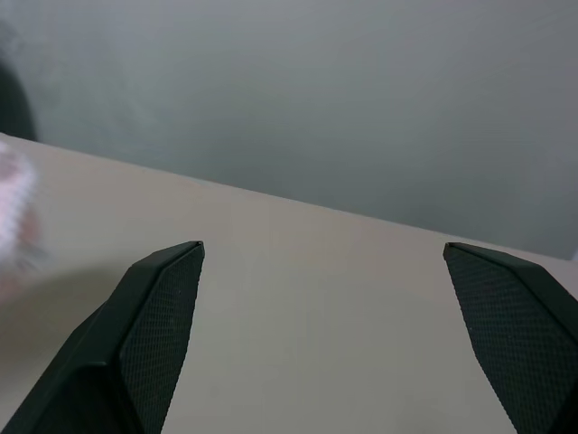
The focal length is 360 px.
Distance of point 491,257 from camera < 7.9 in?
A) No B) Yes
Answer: B) Yes
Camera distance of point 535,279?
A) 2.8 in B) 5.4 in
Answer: A) 2.8 in
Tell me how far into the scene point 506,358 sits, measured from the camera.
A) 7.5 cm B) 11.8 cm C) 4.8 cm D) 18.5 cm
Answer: A) 7.5 cm
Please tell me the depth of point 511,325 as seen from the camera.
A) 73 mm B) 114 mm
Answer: A) 73 mm
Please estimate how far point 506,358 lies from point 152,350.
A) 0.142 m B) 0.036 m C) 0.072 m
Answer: C) 0.072 m
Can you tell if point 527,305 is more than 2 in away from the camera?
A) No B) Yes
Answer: B) Yes
